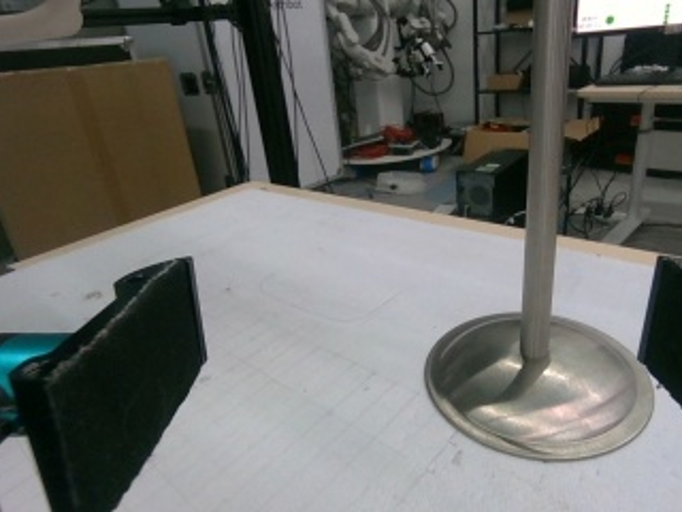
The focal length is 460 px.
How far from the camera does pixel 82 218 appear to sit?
78.92 inches

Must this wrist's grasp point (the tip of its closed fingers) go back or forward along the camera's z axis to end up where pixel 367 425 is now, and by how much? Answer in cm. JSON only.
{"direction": "forward", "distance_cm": 18.3}

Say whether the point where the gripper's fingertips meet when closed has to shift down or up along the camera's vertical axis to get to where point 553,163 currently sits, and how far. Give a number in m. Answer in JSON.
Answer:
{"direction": "up", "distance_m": 0.058}

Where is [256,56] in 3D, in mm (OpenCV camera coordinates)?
(-239, -571, 1340)

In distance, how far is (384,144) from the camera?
10.265 ft

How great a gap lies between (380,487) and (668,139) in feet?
6.412

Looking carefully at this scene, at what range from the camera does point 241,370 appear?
0.366 meters

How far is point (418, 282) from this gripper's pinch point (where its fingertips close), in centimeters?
34.9

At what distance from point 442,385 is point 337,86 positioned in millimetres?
3119

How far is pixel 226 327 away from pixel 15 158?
186.7cm

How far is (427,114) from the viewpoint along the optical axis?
325.3 cm

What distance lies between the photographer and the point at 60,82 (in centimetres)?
179.0

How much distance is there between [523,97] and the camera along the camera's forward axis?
122.47 inches

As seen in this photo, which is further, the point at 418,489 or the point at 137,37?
the point at 137,37

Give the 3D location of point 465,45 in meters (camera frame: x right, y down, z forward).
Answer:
(0.886, -1.489, 3.217)

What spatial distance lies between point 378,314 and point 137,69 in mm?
1924

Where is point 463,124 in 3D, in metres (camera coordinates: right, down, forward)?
(0.931, -0.994, 3.451)

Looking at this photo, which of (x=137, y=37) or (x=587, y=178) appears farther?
(x=587, y=178)

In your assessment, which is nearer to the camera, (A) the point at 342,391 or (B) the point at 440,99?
(A) the point at 342,391

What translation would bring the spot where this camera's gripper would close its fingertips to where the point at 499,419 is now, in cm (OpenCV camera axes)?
(8.1, 9.3, 16.6)

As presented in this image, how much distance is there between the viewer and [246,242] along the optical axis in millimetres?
612

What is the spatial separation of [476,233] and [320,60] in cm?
239.2

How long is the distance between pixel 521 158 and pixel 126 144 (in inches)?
64.19

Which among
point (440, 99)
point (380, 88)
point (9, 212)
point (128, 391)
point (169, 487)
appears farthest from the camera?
point (440, 99)

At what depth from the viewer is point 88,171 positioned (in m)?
1.942

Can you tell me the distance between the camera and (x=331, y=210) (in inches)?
26.78

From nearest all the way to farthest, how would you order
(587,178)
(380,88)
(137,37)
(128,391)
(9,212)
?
(128,391) → (9,212) → (137,37) → (587,178) → (380,88)
